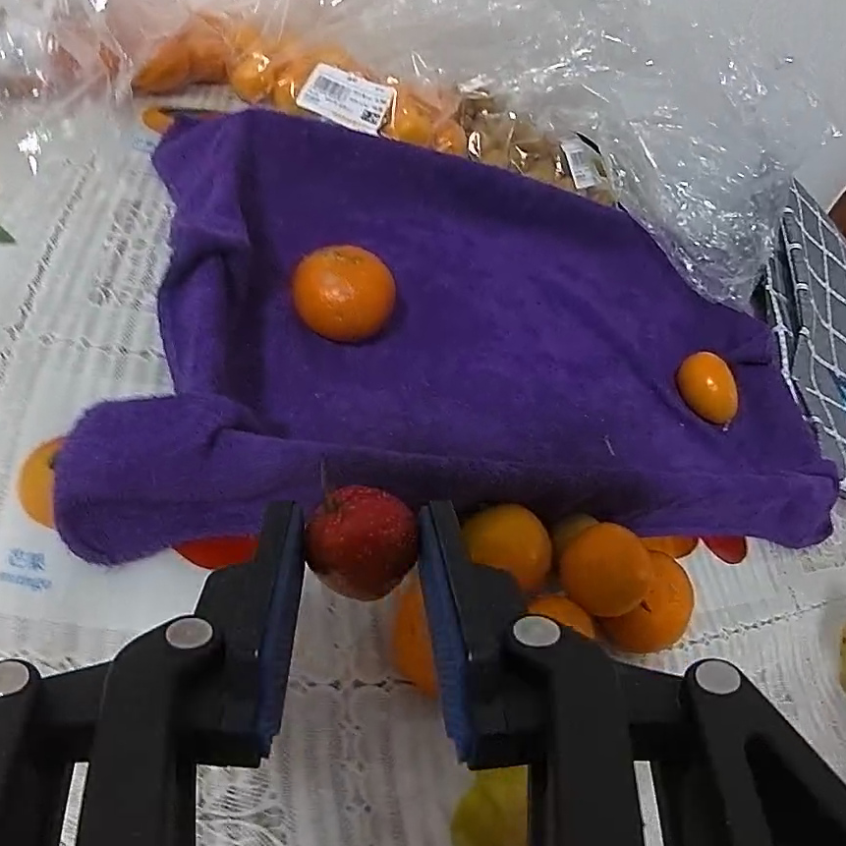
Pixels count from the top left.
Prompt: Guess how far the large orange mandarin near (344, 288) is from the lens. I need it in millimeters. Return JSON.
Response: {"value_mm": 234}

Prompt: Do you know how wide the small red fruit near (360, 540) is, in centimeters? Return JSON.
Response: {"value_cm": 2.1}

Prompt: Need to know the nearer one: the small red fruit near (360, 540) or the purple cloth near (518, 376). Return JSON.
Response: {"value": "small red fruit"}

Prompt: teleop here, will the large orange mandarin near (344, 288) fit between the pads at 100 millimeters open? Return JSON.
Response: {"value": true}

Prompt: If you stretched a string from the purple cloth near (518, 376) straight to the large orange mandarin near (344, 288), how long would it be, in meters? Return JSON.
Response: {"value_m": 0.096}

